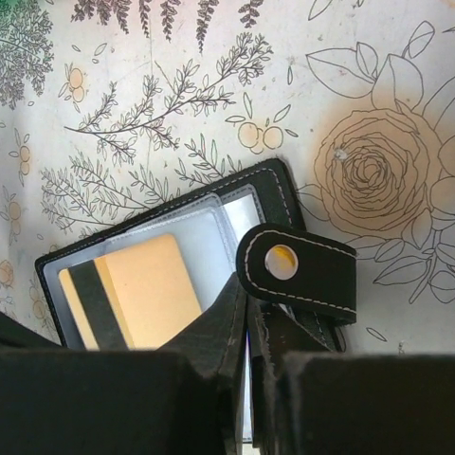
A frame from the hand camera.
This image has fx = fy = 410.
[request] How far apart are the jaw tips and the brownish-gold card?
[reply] 63 mm.
